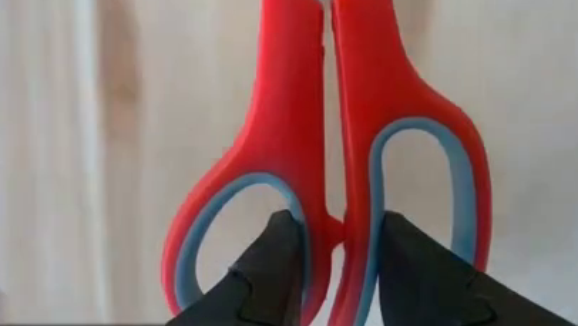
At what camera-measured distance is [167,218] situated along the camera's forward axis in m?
0.159

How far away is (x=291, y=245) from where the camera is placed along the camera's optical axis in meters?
0.086

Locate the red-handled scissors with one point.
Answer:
[330, 167]

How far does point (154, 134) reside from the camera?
15.8 cm

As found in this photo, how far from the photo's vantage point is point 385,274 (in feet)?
0.311

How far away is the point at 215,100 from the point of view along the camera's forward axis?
153mm

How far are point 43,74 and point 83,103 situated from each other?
0.71 inches

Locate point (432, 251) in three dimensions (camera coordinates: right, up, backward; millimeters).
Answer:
(26, -16, -83)

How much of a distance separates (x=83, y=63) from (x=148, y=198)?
0.052 meters

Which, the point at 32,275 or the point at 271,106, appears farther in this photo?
the point at 32,275

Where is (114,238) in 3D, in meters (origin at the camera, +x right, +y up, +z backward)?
(-0.061, -0.026, -0.164)

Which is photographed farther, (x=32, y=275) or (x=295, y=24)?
(x=32, y=275)

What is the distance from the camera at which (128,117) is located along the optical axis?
159 millimetres

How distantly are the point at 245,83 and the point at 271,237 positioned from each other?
0.073 m

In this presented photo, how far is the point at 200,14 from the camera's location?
0.151 metres

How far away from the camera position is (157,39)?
154 millimetres

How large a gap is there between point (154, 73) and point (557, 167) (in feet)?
0.431

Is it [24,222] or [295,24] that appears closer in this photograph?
[295,24]
